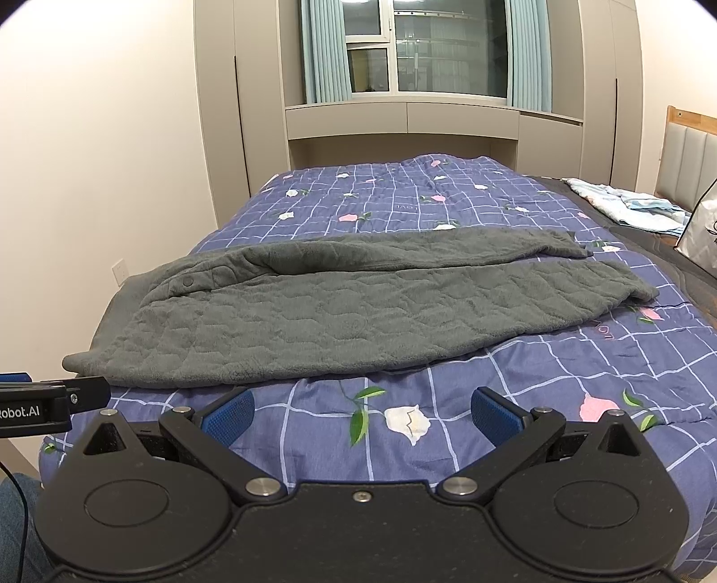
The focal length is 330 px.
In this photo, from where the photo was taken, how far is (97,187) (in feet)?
3.160

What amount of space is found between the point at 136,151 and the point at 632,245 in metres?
1.922

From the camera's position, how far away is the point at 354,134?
1.867m

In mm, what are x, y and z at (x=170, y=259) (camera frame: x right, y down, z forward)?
(-1011, -260, 1535)

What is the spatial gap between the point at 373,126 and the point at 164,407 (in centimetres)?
183.4

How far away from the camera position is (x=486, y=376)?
12.09 inches

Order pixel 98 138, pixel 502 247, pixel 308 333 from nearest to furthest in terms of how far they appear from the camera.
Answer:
pixel 308 333
pixel 502 247
pixel 98 138

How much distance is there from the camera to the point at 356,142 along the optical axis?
1900 mm

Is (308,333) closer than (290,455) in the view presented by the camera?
No

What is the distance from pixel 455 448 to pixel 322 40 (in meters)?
2.464

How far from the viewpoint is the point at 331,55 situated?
70.58 inches

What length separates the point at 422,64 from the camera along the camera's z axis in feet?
6.705

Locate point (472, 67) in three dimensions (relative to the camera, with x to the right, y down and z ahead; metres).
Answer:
(0.859, -1.902, 2.037)

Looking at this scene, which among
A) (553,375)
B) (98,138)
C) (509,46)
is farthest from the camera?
(509,46)

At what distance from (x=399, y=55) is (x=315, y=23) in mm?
703

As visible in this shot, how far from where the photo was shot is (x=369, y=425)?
267mm

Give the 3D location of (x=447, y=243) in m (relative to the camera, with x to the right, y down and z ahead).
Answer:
(0.146, -0.114, 0.566)

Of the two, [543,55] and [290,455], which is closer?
[290,455]

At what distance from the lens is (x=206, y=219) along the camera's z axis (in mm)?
1885

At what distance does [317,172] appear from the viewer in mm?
1291

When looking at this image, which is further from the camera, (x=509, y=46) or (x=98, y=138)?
(x=509, y=46)

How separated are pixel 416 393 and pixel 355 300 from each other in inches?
6.34

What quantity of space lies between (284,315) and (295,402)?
0.475 ft
